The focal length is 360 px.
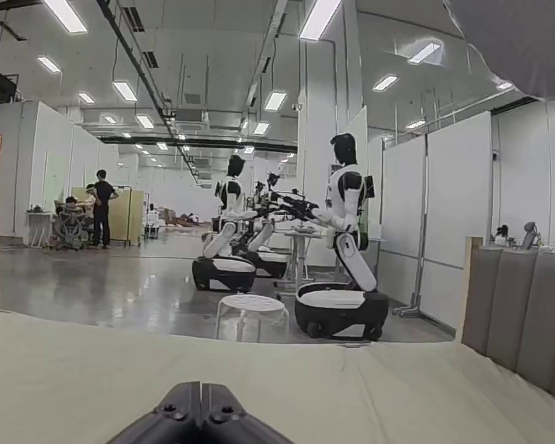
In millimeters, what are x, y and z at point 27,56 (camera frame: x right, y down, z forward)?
(-6125, -4404, 7106)

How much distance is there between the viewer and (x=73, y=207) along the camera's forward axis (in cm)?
606.2

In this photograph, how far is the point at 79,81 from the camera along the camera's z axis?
25.009 feet

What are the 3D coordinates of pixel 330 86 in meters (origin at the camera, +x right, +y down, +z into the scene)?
(1.050, -2.481, 6.430)

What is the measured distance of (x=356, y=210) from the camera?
2639mm

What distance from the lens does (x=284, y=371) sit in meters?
0.89

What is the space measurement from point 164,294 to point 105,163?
5.23m

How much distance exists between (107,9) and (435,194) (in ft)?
15.19

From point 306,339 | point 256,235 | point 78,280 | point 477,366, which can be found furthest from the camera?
point 256,235

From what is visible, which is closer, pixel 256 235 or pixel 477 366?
pixel 477 366

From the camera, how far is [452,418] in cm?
65.2

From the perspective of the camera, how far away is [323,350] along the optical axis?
1.09 meters

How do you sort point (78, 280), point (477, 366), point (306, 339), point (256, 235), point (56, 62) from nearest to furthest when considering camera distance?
point (477, 366) < point (306, 339) < point (78, 280) < point (256, 235) < point (56, 62)

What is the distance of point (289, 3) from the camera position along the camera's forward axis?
6.50 metres

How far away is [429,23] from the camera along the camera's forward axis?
6.69 m

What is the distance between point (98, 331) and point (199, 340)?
12.73 inches

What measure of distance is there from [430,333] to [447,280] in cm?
47.9

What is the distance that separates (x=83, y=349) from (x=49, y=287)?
10.636 ft

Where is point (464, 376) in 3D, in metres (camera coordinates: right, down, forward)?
(0.542, 0.411, 0.883)

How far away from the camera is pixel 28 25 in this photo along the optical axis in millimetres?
6121

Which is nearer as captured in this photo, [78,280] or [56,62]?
[78,280]

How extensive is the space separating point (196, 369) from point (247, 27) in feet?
25.54

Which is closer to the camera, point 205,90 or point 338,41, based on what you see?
point 338,41
